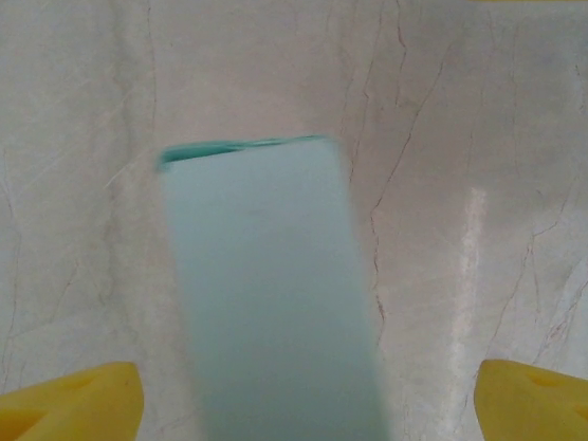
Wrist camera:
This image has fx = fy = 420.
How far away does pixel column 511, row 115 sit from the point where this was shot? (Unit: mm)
216 millimetres.

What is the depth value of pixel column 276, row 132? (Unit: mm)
202 millimetres.

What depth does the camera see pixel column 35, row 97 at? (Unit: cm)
19.3 centimetres.

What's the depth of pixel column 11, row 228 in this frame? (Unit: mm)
185 millimetres.

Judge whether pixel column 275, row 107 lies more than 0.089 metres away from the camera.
Yes.

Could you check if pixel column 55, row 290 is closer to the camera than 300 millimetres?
Yes.

